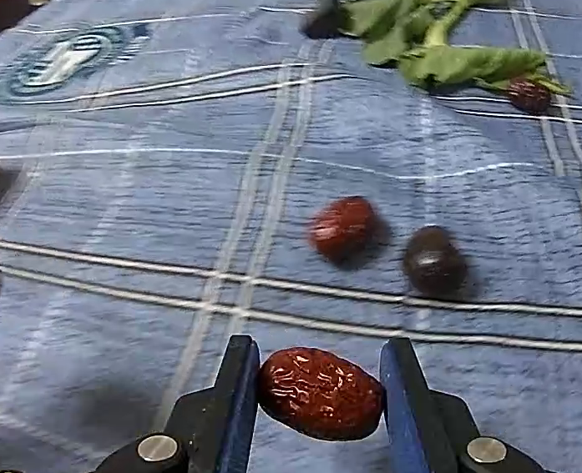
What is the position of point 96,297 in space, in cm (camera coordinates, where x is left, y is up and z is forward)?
(8.5, -2.7, 21.4)

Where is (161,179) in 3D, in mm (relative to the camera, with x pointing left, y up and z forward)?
(67, 29, 259)

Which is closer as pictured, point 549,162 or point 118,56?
point 549,162

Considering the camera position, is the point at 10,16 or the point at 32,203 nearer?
the point at 32,203

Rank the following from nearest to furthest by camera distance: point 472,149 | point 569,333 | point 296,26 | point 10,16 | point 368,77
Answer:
1. point 569,333
2. point 472,149
3. point 368,77
4. point 296,26
5. point 10,16

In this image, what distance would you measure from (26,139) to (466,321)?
11.38 inches

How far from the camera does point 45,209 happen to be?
261mm

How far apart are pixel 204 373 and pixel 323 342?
45mm

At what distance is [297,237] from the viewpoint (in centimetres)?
22.1

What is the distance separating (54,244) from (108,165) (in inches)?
2.35

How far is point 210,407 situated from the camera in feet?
0.30

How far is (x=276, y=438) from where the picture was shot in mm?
160

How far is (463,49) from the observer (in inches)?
11.23

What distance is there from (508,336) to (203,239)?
0.14m

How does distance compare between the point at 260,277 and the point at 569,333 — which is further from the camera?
the point at 260,277

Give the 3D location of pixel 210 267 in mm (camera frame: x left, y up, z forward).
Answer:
(34, -13, 217)

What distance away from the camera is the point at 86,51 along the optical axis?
0.41 m

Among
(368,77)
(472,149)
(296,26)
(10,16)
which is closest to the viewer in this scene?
(472,149)

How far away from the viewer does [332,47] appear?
0.34 metres

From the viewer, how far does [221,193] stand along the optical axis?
0.803ft

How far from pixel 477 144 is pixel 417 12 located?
173 millimetres

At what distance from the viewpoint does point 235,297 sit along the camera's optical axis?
0.670 feet

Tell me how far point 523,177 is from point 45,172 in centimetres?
26.3
